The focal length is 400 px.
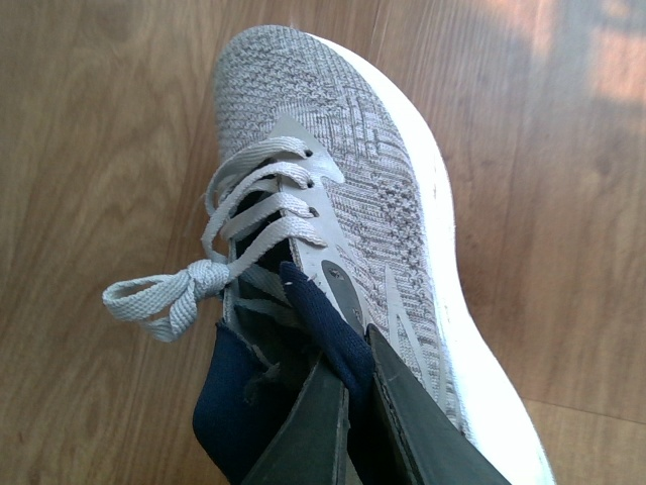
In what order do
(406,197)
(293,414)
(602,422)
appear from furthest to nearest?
(602,422)
(406,197)
(293,414)

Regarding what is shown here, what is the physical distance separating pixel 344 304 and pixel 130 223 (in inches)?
8.47

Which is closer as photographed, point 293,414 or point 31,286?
point 293,414

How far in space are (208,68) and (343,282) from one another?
0.229 meters

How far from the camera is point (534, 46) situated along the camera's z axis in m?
0.263

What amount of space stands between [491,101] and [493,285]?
11.9 centimetres

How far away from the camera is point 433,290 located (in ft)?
0.399

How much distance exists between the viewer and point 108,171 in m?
0.269

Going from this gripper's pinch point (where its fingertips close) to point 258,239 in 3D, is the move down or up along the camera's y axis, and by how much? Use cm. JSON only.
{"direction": "up", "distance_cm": 2.5}

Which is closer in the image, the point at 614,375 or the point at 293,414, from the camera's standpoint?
the point at 293,414

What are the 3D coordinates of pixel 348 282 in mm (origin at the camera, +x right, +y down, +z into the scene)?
(7, 9, 107)

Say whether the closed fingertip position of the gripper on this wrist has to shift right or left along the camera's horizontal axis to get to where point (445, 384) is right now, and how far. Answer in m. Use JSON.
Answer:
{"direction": "right", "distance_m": 0.025}

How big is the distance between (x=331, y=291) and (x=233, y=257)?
40 millimetres

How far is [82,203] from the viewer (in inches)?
10.52

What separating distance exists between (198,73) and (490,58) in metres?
0.196

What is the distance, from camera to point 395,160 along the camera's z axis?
132 mm

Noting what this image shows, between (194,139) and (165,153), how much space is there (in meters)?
0.022

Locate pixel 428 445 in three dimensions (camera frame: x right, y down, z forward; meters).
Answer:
(0.016, 0.030, 0.061)

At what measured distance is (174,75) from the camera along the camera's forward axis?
27.4 cm

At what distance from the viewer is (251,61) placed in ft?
0.528

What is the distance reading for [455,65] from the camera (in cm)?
26.4

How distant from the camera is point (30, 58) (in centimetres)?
27.9

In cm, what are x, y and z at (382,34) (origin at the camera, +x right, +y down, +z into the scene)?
(4.0, -14.3, 26.9)

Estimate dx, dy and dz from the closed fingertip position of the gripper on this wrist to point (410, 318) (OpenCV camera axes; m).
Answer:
(0.017, -0.002, 0.016)

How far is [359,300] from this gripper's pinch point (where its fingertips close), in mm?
11

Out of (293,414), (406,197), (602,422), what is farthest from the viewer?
(602,422)
